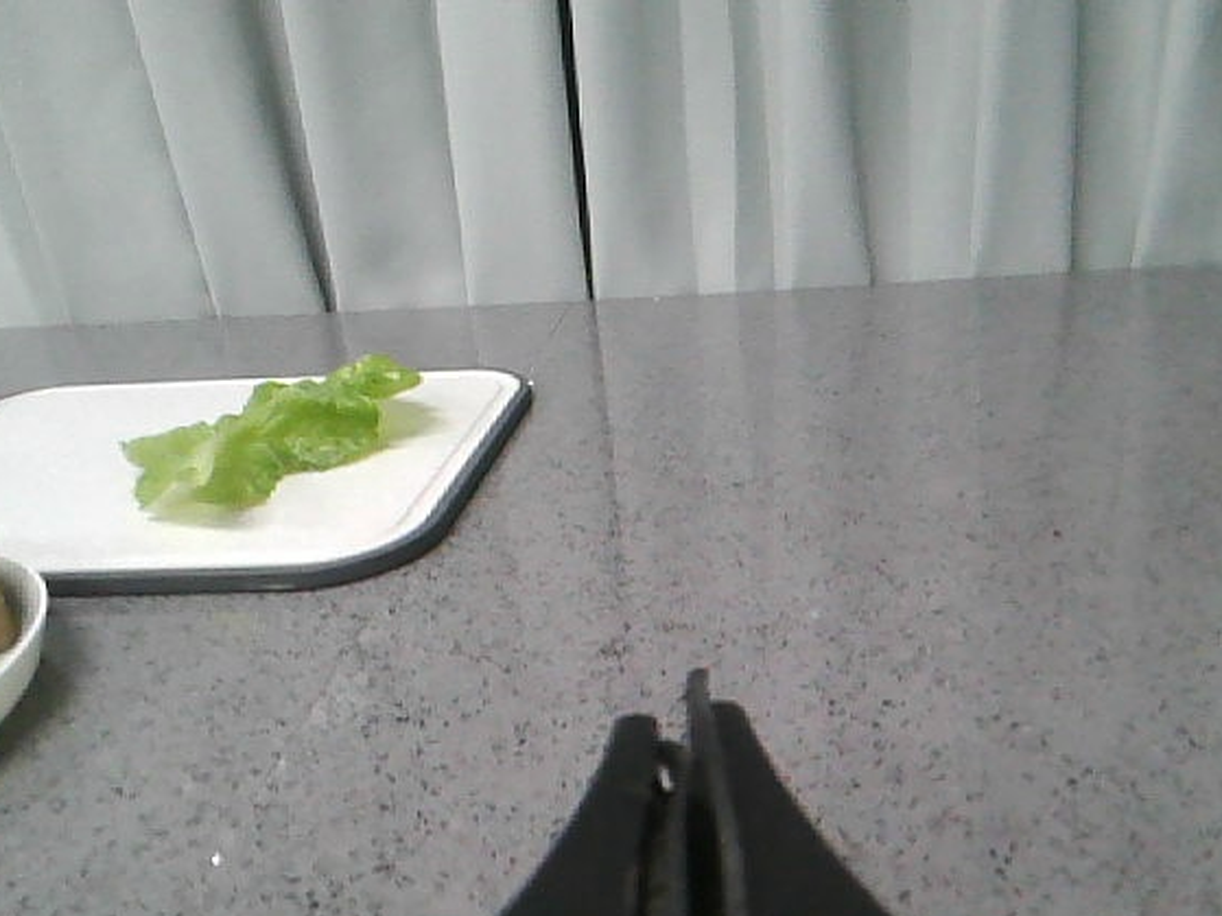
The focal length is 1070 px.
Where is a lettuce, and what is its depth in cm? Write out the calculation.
Location: (311, 425)
Edges: (135, 497), (418, 374)
Apparent span = √((418 - 135)² + (497 - 374)²) = 309 px
Real span ≈ 13.4 cm
Distance = focal length · real span / apparent span = 1070 · 13.4 / 309 = 46.4 cm
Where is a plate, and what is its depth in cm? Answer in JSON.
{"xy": [9, 672], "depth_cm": 30.8}
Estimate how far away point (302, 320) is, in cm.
78.2
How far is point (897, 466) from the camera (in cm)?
45.2
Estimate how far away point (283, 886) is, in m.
0.249
